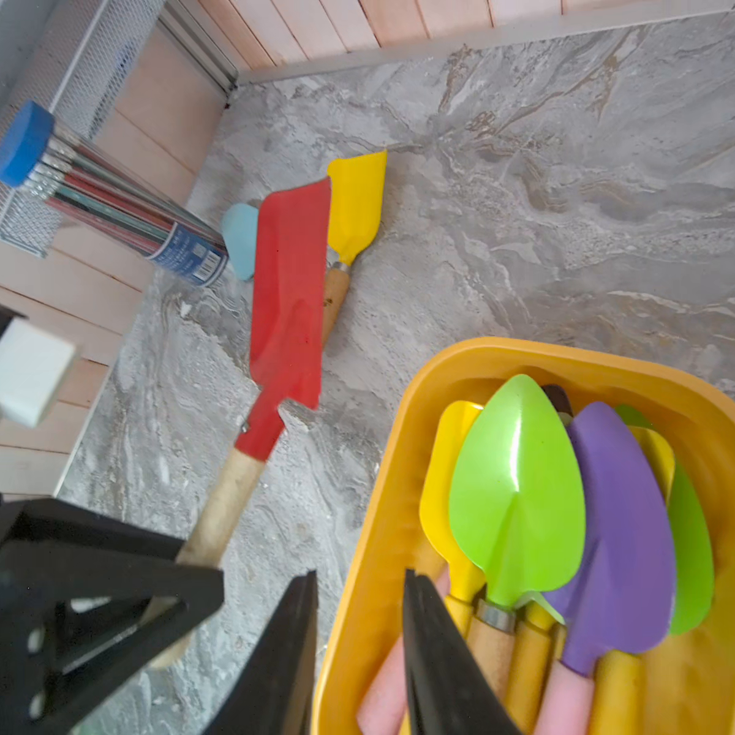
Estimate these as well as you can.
If someone named the wrong side of the purple shovel at (614,603) for the red shovel at (295,212) from the camera's view, which side would the error say: left or right?

right

A scan reads the image's pixels row by row starting from the top. Which does it reach first, the purple shovel at (614,603) or the red shovel at (295,212)?

the red shovel

To put the purple shovel at (614,603) dead centre, is aiming the camera a bit more to the right the correct fix?

yes

